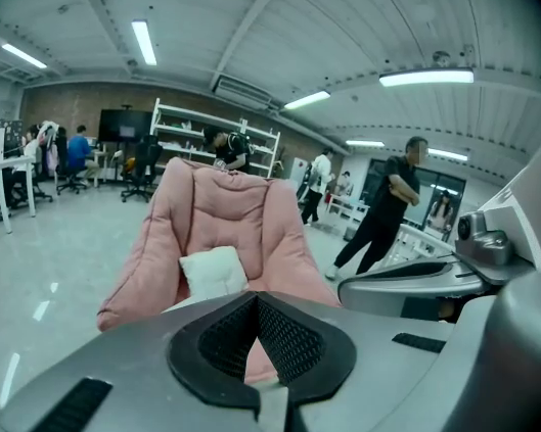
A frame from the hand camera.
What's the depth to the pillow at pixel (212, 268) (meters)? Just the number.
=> 0.492
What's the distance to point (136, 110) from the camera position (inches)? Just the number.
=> 82.8
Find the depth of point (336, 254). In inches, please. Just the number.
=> 90.8
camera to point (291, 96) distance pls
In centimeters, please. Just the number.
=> 314.2
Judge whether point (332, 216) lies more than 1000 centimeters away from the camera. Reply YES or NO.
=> NO
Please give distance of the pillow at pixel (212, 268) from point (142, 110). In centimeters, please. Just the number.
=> 400.5
